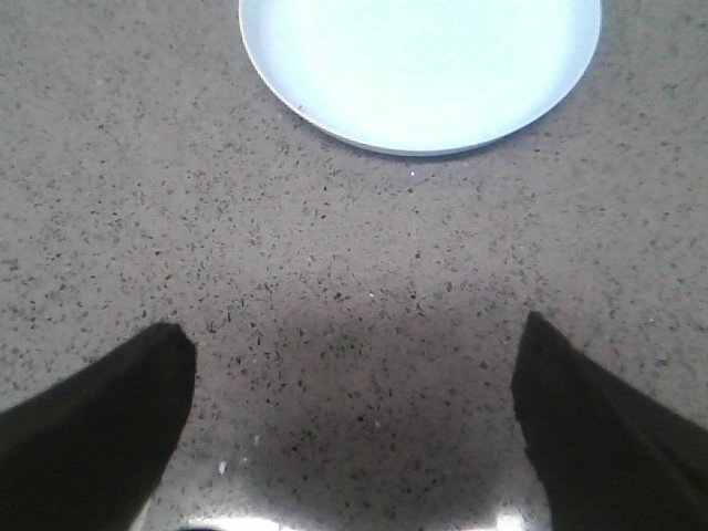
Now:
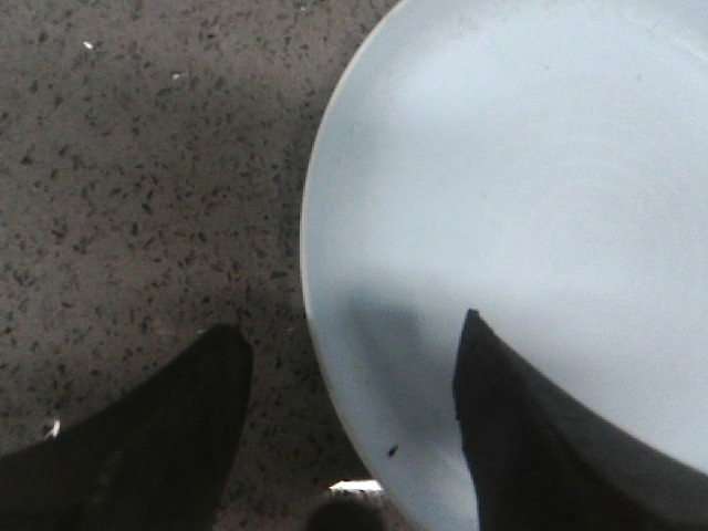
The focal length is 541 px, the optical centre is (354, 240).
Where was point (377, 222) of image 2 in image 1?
[285, 17]
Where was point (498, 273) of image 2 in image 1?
[357, 31]
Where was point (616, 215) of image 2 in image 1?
out of view
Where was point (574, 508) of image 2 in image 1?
on the gripper
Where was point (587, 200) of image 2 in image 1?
out of view
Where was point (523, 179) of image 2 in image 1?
out of view
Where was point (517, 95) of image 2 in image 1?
out of view
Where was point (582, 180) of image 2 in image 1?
out of view
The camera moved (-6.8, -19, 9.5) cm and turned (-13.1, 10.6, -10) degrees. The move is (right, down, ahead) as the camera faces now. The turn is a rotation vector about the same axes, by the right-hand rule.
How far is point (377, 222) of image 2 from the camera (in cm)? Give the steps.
Same point in image 1: (285, 17)
Lens distortion: small
Corrected for the turn = (285, 17) rotated by (13.1, -10.6, 10) degrees = (222, -179)
Shift in y = -179 - 222 = -401 px
Pixels from centre = -179 - 240 = -419 px
Depth = (focal length · move down - pixels from centre · move ahead) / shift = (541 · (-19) - (-419) · 9.5) / (-401) = (-10279 - (-3980.5)) / (-401) = -6298.5 / (-401) = 15.7 cm
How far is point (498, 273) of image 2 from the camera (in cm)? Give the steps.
Same point in image 1: (357, 31)
Lens distortion: small
Corrected for the turn = (357, 31) rotated by (13.1, -10.6, 10) degrees = (303, -136)
Shift in y = -136 - 273 = -409 px
Pixels from centre = -136 - 240 = -376 px
Depth = (focal length · move down - pixels from centre · move ahead) / shift = (541 · (-19) - (-376) · 9.5) / (-409) = (-10279 - (-3572)) / (-409) = -6707 / (-409) = 16.4 cm
